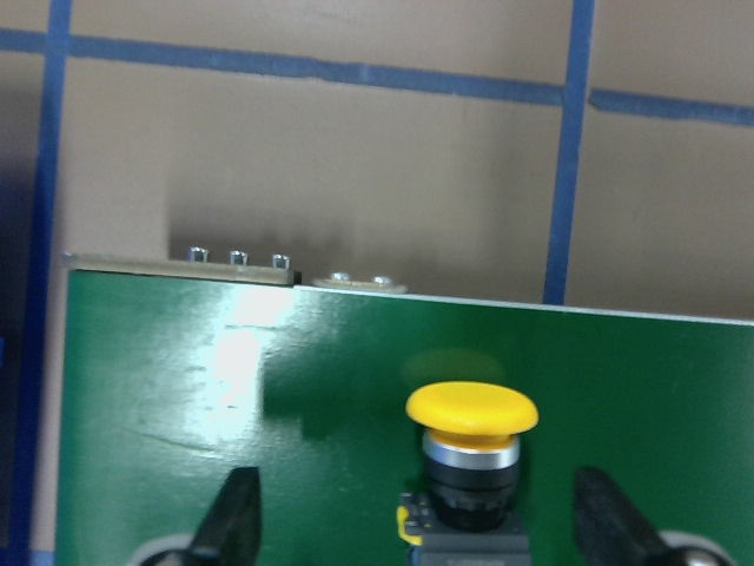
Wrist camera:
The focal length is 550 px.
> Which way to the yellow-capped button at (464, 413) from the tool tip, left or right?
Right!
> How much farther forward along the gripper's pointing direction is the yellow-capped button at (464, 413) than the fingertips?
About 17 millimetres, forward only.
